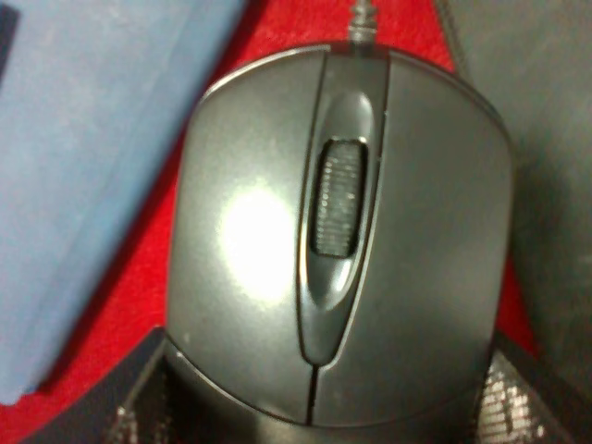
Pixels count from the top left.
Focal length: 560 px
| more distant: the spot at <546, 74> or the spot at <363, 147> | the spot at <546, 74> |
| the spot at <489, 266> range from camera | 10 cm |
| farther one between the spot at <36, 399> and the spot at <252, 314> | the spot at <36, 399> |
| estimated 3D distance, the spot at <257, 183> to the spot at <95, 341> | 18 cm |
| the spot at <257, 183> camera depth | 10 cm |
